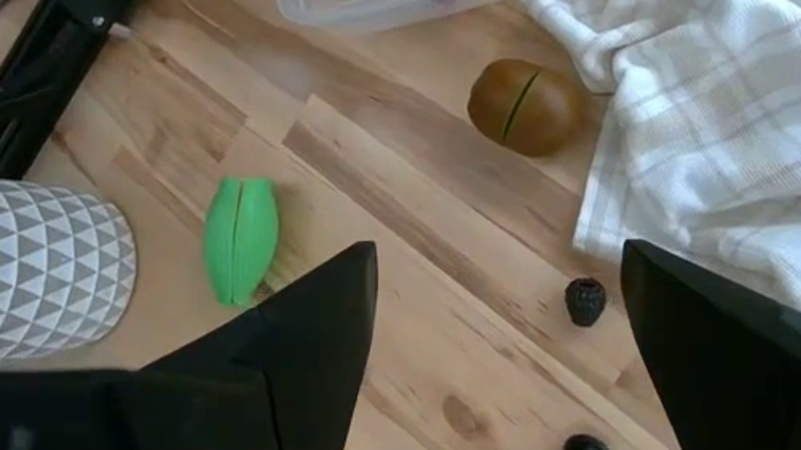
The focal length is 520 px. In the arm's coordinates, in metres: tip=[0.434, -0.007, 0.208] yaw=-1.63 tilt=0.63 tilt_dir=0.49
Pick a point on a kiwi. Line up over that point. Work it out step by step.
Kiwi: pixel (525, 107)
Spot straight below the gripper: (604, 261)
Error right in the image ≈ -0.035 m
Error up in the image ≈ 0.083 m
Image right, in the arm's axes = (cos(yaw), sin(yaw)) = (cos(-1.63), sin(-1.63)) = (-0.059, -0.998)
Image up, in the arm's axes = (-sin(yaw), cos(yaw)) = (0.998, -0.059)
Move = error right × image right + error up × image up = -0.035 × (-0.059, -0.998) + 0.083 × (0.998, -0.059) = (0.085, 0.030) m
Goal = tip + move = (0.434, -0.007) + (0.085, 0.030) = (0.519, 0.023) m
Distance to move = √(0.085² + 0.030²) = 0.090 m
Lined up already (within 0.02 m)? 0.090 ≥ 0.02, so no
